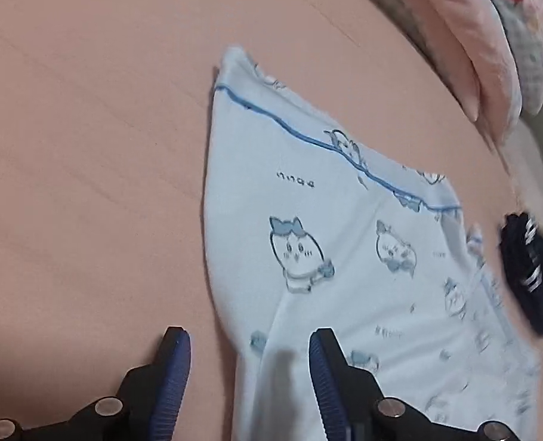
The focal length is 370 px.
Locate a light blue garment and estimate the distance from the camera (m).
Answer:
(343, 251), 0.194 m

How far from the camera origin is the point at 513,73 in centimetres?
56.5

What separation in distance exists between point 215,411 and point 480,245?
0.34 meters

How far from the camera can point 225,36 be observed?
224mm

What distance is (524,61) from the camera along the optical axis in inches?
23.32

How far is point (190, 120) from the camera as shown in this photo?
0.17 metres

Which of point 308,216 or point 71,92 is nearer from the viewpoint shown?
point 71,92

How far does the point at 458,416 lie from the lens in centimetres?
21.4

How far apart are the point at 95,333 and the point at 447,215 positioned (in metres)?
0.30

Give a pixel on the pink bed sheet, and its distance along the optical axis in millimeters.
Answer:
[15,191], 106 millimeters

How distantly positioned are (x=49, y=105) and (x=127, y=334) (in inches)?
3.82

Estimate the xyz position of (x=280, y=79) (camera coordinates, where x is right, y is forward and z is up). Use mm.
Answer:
(7, 242, 98)

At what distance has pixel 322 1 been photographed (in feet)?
1.26

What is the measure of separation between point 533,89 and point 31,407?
93.6cm

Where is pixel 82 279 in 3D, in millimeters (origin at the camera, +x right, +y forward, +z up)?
(-64, 111, -19)

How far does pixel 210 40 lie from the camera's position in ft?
0.69

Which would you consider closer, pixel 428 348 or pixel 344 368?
pixel 344 368

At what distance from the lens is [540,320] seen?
1.508ft

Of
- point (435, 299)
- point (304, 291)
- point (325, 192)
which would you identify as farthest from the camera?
point (435, 299)
